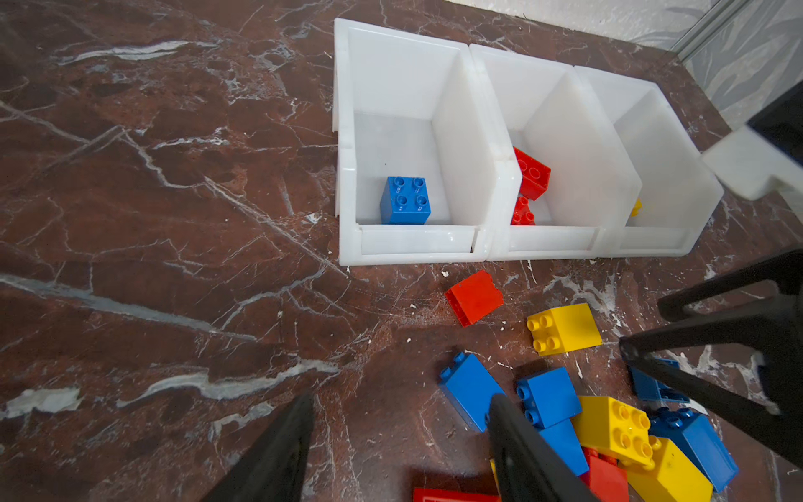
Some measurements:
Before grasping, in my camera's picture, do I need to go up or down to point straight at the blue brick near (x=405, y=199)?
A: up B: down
A
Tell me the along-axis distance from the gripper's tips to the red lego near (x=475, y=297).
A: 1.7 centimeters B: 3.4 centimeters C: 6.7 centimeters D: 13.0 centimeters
D
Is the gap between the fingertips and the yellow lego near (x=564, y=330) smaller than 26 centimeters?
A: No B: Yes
B
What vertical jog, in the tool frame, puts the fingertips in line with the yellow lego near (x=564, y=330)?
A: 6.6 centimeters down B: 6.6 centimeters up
A
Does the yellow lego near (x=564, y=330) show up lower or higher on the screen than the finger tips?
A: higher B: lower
A
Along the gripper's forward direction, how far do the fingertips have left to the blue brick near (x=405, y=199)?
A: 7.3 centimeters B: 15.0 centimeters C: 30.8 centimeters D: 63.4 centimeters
B
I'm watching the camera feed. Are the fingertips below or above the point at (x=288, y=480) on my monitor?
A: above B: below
A
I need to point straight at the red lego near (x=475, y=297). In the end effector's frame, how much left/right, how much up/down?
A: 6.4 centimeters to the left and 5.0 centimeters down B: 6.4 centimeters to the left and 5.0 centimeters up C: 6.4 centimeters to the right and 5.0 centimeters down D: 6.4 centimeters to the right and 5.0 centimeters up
C
